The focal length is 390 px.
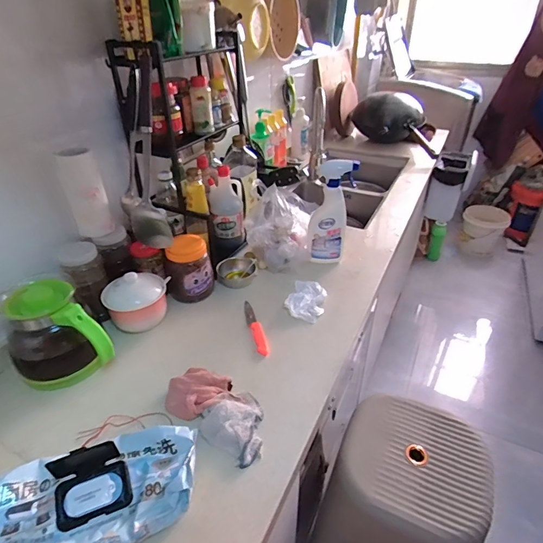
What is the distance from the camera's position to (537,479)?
1.43 m

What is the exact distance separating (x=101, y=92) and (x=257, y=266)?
53.6 centimetres

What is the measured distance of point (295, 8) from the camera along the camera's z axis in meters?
1.42

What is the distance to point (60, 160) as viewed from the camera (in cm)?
73.6

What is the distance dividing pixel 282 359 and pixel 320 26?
1564 mm

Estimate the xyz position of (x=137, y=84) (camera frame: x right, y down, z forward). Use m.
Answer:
(-0.262, -0.366, 0.753)

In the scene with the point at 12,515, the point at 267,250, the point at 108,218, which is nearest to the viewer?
the point at 12,515

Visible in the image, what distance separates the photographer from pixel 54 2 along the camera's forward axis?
2.458 ft

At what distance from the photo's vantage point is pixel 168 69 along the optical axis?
3.584 feet

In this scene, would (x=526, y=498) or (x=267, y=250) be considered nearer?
(x=267, y=250)

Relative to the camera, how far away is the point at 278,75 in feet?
5.05

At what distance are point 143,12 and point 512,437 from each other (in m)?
1.87

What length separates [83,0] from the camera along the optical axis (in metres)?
0.77

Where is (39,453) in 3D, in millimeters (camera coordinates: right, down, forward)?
(-371, 291, 617)

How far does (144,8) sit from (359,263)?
758 millimetres

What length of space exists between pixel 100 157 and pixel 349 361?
32.57 inches

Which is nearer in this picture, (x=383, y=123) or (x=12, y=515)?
(x=12, y=515)

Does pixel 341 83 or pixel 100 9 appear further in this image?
pixel 341 83

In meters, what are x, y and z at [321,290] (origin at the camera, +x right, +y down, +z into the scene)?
(0.119, 0.046, 0.926)

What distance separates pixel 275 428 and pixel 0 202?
64.8cm

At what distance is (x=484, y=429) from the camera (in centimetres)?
159.4

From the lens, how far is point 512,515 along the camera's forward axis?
1.32m

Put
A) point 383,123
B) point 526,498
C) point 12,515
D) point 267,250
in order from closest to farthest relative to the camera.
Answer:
point 12,515 → point 267,250 → point 526,498 → point 383,123
